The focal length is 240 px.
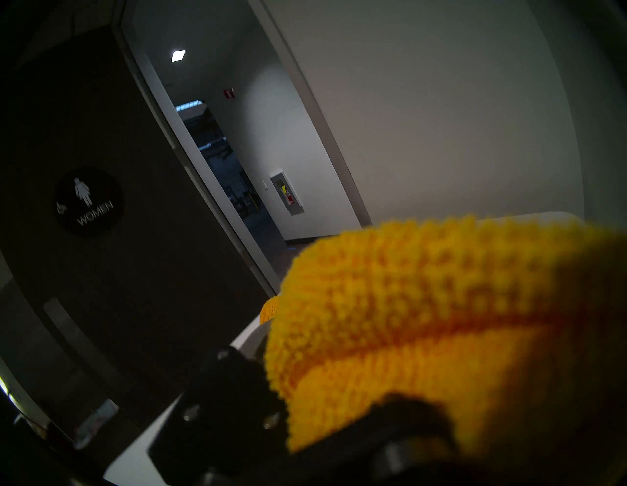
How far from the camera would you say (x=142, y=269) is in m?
0.977

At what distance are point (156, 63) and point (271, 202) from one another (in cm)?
224.0

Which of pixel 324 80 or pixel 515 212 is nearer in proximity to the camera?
pixel 515 212

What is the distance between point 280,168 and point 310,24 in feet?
8.895

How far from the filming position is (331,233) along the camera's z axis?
3.147 m

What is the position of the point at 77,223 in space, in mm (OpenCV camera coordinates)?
(-946, -82, 796)

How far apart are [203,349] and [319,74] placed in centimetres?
125.2

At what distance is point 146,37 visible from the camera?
4.823 feet

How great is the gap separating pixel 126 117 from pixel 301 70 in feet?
3.228

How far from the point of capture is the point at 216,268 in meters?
1.229

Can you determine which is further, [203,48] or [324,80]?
[203,48]

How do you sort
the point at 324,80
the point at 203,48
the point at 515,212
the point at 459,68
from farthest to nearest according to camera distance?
the point at 203,48
the point at 324,80
the point at 515,212
the point at 459,68

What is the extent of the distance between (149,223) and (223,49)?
2384 mm

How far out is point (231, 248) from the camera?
1.304m

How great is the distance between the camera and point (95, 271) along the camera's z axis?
0.840 meters

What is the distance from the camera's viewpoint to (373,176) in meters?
0.530

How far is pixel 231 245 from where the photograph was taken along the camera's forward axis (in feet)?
4.282

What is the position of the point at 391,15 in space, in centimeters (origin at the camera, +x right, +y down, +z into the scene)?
(12.9, -37.5, 31.9)

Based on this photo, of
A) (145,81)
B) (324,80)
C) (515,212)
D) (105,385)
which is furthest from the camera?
(145,81)

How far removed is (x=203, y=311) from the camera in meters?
1.164

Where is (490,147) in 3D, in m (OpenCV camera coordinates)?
(0.296, -0.161, 0.353)

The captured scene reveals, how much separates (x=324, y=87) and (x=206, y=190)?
972mm

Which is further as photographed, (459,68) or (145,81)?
(145,81)
